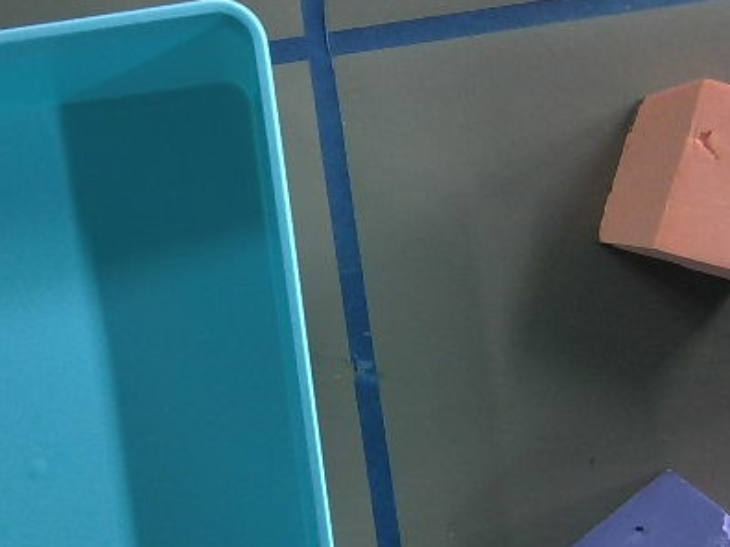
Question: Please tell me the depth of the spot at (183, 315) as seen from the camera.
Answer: 355 mm or so.

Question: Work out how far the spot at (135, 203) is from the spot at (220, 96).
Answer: About 57 mm apart.

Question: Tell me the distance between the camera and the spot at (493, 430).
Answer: Roughly 371 mm from the viewpoint.

